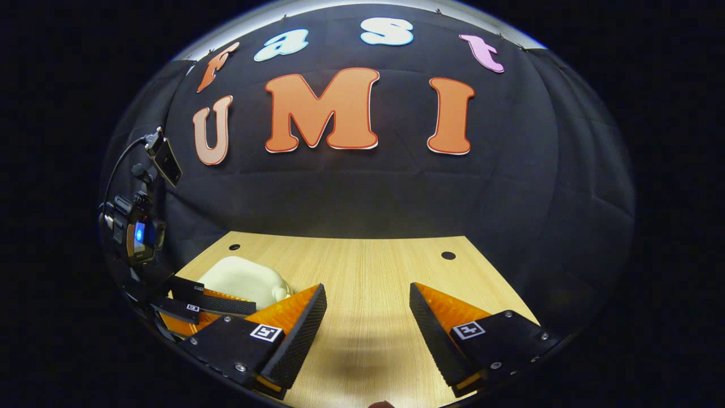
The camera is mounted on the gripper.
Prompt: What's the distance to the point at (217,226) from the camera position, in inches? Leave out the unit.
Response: 24.5

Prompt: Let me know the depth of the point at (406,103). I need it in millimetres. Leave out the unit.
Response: 423

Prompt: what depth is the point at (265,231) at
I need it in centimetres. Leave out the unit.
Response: 64.7

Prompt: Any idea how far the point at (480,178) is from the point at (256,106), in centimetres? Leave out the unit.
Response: 80.0

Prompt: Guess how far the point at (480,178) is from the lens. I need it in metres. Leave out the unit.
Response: 0.526

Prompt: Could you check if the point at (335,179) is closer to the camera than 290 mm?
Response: no

